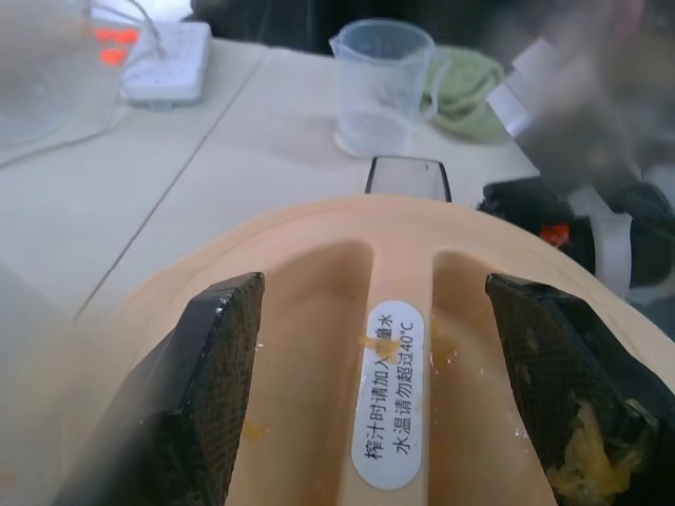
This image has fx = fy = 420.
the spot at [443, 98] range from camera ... 481 millimeters
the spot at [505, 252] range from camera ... 120 millimeters
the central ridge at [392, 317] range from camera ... 100 millimeters
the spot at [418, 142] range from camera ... 470 millimeters
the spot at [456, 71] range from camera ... 498 millimeters
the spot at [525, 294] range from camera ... 84 millimeters
